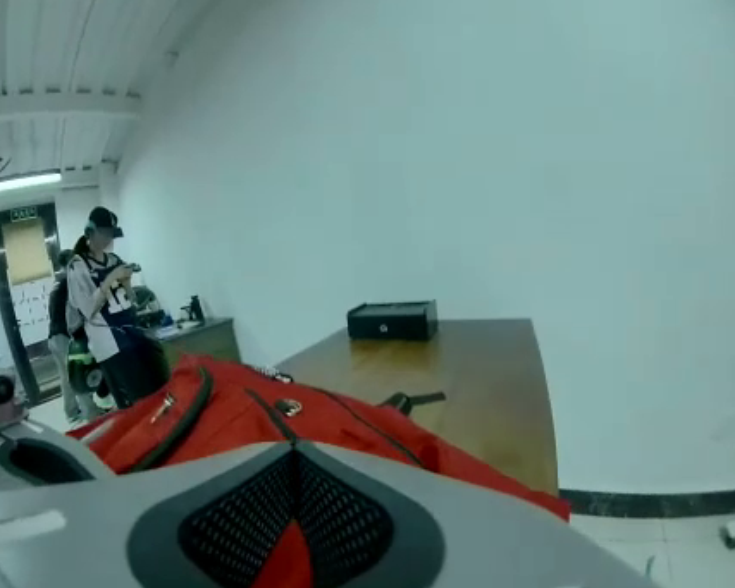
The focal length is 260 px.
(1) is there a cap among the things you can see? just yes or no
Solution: yes
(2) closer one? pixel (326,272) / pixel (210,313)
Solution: pixel (326,272)
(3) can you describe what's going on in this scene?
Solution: it's a room with plain pale walls, and a wooden table has a black box on it with some red fabric with zippers in front. on the left, someone in a cap and a numbered jersey is looking down at something in their hands, with another person behind them near a door. a grey and black piece of equipment fills the bottom of the view.
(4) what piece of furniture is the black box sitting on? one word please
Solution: table
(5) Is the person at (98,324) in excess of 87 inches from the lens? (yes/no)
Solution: no
